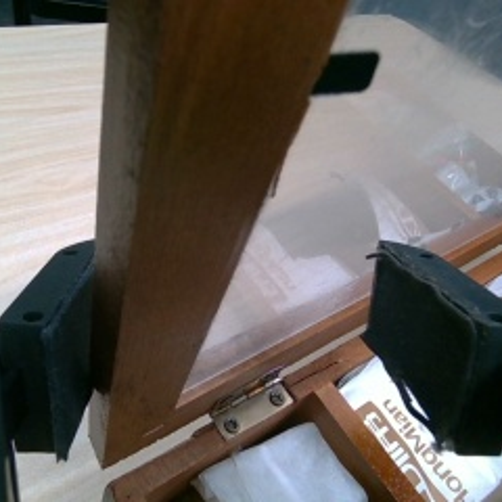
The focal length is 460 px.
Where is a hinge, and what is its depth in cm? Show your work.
Location: (262, 398)
Endpoints: (242, 387), (262, 421)
Span in pixels = sqrt((262 - 242)^2 + (421 - 387)^2) = 39 px
Physical span: about 1.1 cm
Depth = focal length * physical span / span in pixels = 460 * 1.1 / 39 = 13.0 cm
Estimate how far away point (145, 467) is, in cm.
10.5
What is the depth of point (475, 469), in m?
0.144
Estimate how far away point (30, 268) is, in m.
0.200
